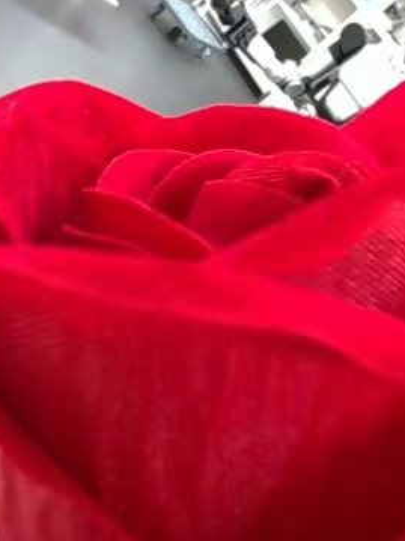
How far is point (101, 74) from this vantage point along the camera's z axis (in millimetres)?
3385

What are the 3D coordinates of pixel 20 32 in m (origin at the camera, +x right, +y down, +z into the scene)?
(-0.871, -1.144, 2.924)

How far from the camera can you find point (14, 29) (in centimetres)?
290.5

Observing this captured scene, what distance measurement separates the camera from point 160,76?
13.541 feet

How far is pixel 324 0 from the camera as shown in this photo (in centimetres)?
538.7

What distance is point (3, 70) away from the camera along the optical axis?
8.579ft

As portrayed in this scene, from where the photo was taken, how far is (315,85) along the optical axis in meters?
2.23

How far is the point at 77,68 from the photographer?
3.19 metres

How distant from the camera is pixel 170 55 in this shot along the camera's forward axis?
15.070 ft

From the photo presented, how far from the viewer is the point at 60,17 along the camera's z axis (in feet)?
11.21
